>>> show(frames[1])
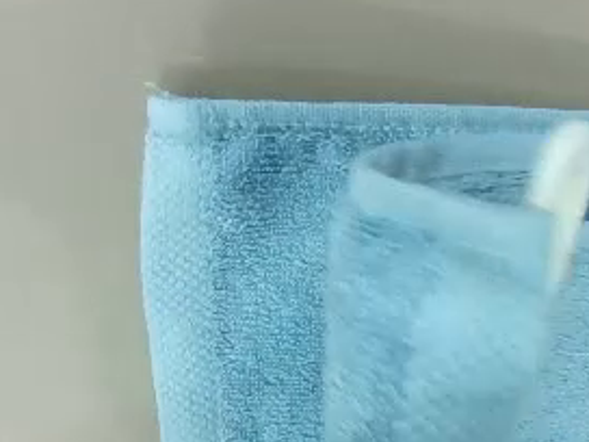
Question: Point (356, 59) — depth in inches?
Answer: Approx. 7.5 in

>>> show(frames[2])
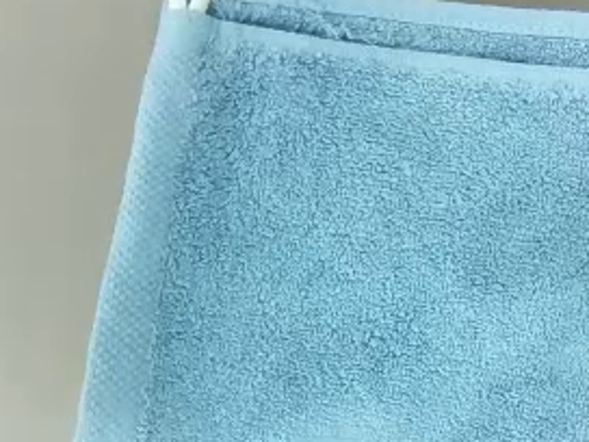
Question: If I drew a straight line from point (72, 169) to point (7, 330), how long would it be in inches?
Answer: Approx. 3.0 in

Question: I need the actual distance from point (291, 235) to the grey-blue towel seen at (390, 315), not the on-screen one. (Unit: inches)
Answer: Approx. 1.6 in

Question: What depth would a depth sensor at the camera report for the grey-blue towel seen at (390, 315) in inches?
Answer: Approx. 9.4 in

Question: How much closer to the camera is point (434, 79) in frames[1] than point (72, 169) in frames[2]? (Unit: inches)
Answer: 4.4 in

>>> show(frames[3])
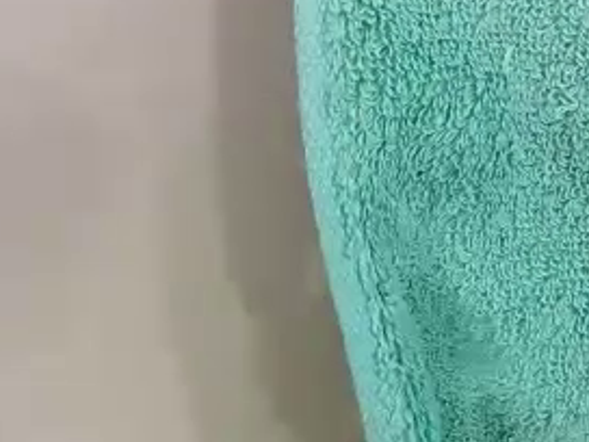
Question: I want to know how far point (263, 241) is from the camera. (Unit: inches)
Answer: Approx. 5.4 in

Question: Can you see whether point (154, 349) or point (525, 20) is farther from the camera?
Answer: Point (154, 349)

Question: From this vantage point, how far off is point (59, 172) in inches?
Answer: Approx. 5.4 in

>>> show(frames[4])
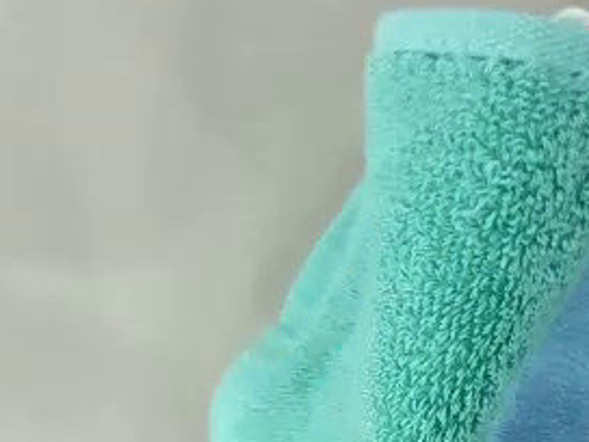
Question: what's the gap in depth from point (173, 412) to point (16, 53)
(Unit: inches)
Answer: Approx. 2.7 in

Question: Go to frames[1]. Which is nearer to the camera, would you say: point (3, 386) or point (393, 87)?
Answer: Point (393, 87)

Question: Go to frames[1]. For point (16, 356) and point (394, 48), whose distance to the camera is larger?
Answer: Point (16, 356)

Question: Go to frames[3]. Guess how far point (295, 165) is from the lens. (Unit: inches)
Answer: Approx. 5.3 in

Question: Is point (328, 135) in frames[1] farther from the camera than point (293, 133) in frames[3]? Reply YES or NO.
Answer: YES

